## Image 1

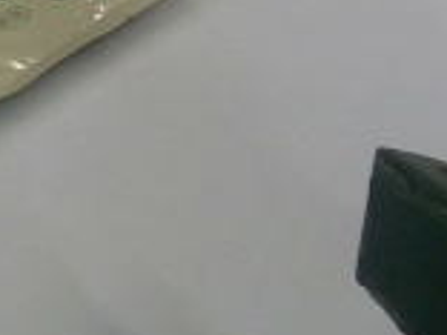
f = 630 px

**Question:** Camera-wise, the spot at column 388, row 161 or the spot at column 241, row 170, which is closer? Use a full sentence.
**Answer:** Between the spot at column 388, row 161 and the spot at column 241, row 170, the one more in the foreground is the spot at column 388, row 161.

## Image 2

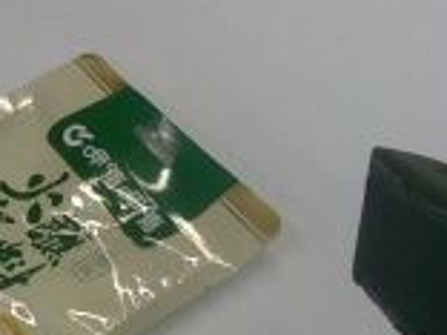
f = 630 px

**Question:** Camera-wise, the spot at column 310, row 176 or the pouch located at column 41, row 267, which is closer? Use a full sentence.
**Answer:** The spot at column 310, row 176 and the pouch located at column 41, row 267 differ in depth, and the closer of them is the pouch located at column 41, row 267.

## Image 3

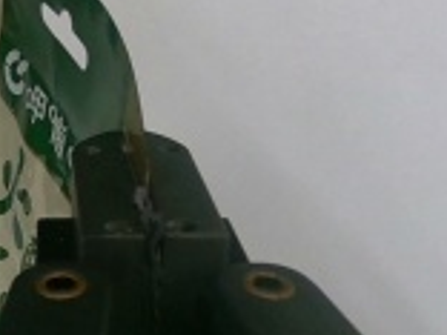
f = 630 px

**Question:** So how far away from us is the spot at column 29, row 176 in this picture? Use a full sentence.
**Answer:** Along the camera's viewing axis, the spot at column 29, row 176 is 6.0 in out.

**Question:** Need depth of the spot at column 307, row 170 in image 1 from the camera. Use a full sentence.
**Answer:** The camera sees the spot at column 307, row 170 in image 1 at a depth of 8.0 in.

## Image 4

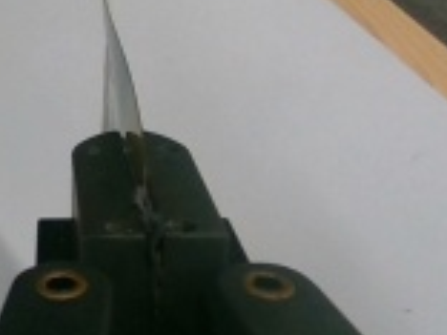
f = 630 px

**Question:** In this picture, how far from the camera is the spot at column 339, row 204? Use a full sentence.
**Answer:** The distance between the lens and the spot at column 339, row 204 is 14.9 in.

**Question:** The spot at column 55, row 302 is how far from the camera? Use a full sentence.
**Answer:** In this image, the depth of the spot at column 55, row 302 is roughly 2.6 in.

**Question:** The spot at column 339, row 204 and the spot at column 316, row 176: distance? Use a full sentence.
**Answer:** The straight-line distance between the spot at column 339, row 204 and the spot at column 316, row 176 is 0.8 in.

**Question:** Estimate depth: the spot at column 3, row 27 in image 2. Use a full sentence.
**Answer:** The spot at column 3, row 27 in image 2 sits 12.0 in from the camera.

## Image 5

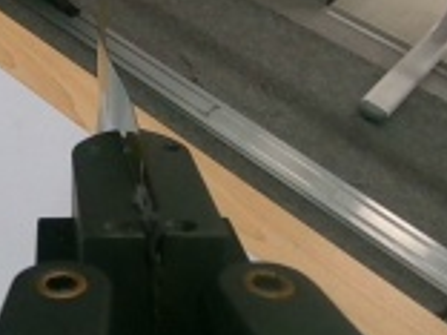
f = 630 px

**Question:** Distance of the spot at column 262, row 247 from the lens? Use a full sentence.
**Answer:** The spot at column 262, row 247 appears at a camera distance of 17.2 in.

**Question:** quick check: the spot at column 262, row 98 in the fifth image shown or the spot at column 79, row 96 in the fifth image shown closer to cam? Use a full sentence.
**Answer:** For the spot at column 262, row 98 in the fifth image shown versus the spot at column 79, row 96 in the fifth image shown, closer to the camera is the spot at column 79, row 96 in the fifth image shown.

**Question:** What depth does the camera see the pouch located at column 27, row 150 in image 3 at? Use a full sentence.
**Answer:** The pouch located at column 27, row 150 in image 3 appears at a camera distance of 5.9 in.

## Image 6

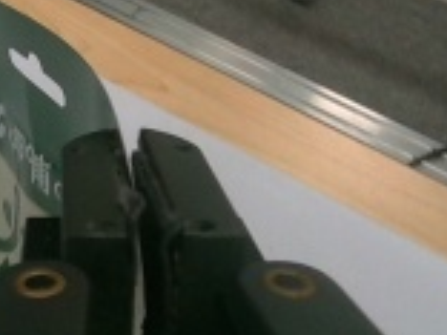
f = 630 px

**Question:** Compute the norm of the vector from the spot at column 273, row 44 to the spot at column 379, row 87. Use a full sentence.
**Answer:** The segment joining the spot at column 273, row 44 and the spot at column 379, row 87 has a length of 8.4 in.

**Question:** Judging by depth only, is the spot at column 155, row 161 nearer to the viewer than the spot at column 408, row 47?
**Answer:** Yes.

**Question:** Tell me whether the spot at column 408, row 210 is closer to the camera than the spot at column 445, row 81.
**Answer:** Yes.

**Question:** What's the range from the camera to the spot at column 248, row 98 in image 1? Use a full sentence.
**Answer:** Along the camera's viewing axis, the spot at column 248, row 98 in image 1 is 8.5 in out.

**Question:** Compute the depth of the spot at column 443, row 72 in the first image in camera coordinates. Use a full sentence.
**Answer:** The distance from the camera to the spot at column 443, row 72 in the first image is 9.3 in.

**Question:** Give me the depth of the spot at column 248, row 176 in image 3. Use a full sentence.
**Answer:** The depth at the spot at column 248, row 176 in image 3 is 11.4 in.

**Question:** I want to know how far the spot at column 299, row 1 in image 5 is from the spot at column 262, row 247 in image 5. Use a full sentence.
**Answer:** A string stretched from the spot at column 299, row 1 in image 5 to the spot at column 262, row 247 in image 5 would measure 52.7 in.

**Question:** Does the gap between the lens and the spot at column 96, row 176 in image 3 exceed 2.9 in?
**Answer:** Yes.

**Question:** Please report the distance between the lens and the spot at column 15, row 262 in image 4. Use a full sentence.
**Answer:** The camera is separated from the spot at column 15, row 262 in image 4 by 12.2 in.

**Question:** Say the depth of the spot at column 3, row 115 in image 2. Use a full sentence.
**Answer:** The distance between the camera and the spot at column 3, row 115 in image 2 comes out to 10.6 in.

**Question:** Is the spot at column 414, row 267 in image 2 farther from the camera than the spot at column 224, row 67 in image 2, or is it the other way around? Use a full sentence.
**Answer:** Of the spot at column 414, row 267 in image 2 and the spot at column 224, row 67 in image 2, the more distant from the viewpoint is the spot at column 224, row 67 in image 2.

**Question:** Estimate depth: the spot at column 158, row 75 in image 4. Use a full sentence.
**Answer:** From the look of it, the spot at column 158, row 75 in image 4 is 15.9 in from the camera.

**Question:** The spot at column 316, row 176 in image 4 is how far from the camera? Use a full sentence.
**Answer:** The depth of the spot at column 316, row 176 in image 4 is 15.2 in.

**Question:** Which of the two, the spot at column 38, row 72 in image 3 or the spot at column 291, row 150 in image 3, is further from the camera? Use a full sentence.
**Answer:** In terms of distance to the camera, between the spot at column 38, row 72 in image 3 and the spot at column 291, row 150 in image 3 the larger belongs to the spot at column 291, row 150 in image 3.

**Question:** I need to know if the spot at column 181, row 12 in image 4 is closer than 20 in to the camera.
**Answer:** Yes.

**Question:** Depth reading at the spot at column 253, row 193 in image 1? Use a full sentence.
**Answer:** Looking through the camera, the spot at column 253, row 193 in image 1 is about 7.7 in away.

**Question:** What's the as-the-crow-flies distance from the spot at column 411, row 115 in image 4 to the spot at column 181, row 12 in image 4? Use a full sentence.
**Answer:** Measured point to point, the spot at column 411, row 115 in image 4 and the spot at column 181, row 12 in image 4 are 6.4 in apart.

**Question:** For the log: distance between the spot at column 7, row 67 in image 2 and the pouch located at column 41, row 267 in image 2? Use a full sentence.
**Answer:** The distance separating the spot at column 7, row 67 in image 2 and the pouch located at column 41, row 267 in image 2 is roughly 4.5 in.

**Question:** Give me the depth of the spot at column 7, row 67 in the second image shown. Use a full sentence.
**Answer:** Looking through the camera, the spot at column 7, row 67 in the second image shown is about 11.4 in away.

